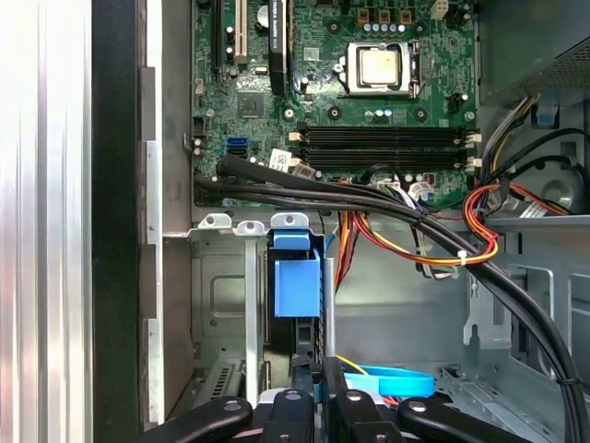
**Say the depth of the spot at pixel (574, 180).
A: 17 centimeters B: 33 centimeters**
B

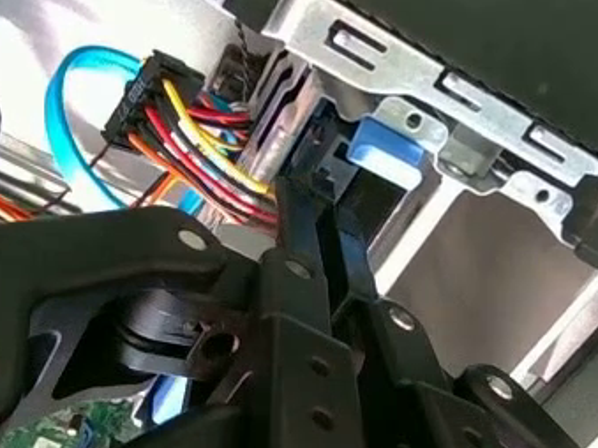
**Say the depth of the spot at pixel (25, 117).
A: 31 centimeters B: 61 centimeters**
A

